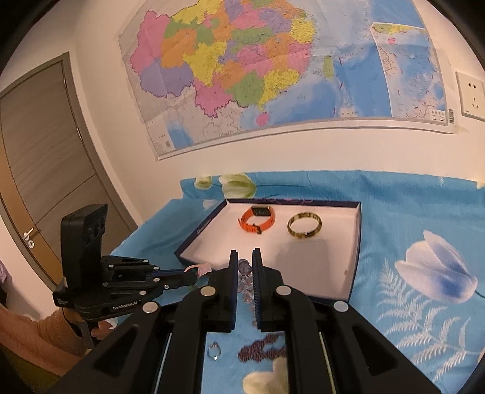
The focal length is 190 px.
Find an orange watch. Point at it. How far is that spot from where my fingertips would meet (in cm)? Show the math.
Where the fingertips would meet: at (245, 260), depth ≈ 12.9 cm
Orange watch: at (256, 209), depth ≈ 38.1 cm
Forward = object depth - fingertip depth = 38.1 - 12.9 = 25.2 cm
Right of the fingertips ≈ 2.6 cm
Down from the fingertips ≈ -3.6 cm
Total distance = √(forward² + right² + down²) = √(25.2² + 2.6² + (-3.6)²) = 25.6 cm
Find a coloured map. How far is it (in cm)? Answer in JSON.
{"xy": [214, 70], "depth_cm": 35.0}
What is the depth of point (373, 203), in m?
0.298
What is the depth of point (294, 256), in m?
0.272
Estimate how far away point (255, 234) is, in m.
0.344
